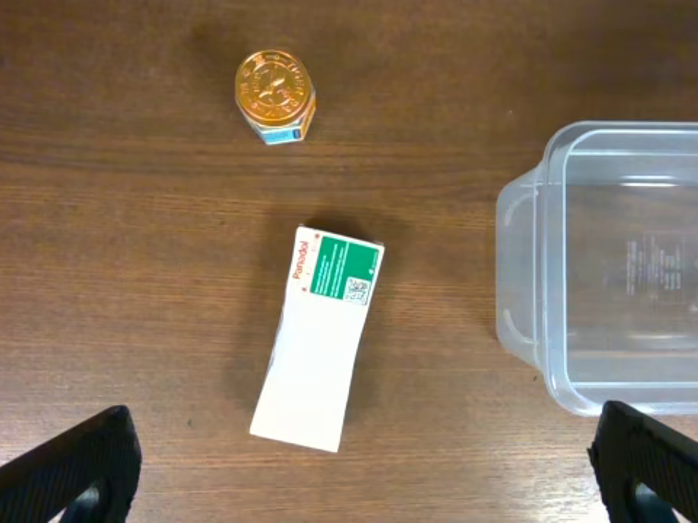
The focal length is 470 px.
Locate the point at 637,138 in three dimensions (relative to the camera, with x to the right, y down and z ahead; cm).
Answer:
(13.4, -5.7, 21.2)

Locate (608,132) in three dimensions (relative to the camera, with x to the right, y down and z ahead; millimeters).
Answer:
(117, -58, 206)

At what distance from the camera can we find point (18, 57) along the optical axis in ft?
0.97

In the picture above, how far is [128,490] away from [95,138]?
0.857 feet

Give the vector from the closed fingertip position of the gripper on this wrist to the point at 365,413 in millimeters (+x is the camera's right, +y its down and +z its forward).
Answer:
(7, 62, 203)

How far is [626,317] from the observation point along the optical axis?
0.30 metres

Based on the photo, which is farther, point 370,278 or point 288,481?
point 288,481

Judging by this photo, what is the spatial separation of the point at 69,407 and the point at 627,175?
379 millimetres

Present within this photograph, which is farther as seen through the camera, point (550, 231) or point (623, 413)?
point (550, 231)

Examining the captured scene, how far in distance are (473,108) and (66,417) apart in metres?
0.32

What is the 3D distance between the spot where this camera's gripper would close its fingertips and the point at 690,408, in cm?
21.1

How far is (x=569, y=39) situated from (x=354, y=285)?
222mm

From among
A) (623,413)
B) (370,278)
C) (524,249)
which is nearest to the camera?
(623,413)

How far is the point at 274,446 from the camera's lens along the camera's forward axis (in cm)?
29.5

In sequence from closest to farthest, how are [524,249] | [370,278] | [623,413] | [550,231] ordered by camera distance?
1. [623,413]
2. [550,231]
3. [370,278]
4. [524,249]

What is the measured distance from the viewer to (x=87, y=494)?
8.2 centimetres

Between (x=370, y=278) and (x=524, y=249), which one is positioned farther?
(x=524, y=249)

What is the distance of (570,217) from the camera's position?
1.002 feet

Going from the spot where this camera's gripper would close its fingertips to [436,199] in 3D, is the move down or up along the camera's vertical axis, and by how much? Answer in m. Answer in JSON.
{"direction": "up", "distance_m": 0.074}

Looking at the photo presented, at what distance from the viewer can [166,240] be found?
29.6 centimetres

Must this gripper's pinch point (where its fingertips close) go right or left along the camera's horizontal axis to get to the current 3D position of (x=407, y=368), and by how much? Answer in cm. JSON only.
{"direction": "right", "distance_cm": 3.4}

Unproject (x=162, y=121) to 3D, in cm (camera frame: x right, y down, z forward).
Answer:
(-11.6, -8.7, 29.9)

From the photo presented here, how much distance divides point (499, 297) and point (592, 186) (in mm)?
98

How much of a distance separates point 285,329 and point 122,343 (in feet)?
0.34

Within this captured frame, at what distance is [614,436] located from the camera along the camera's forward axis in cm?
8.6

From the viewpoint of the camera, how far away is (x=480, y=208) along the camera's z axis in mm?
304

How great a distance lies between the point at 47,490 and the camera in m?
0.07
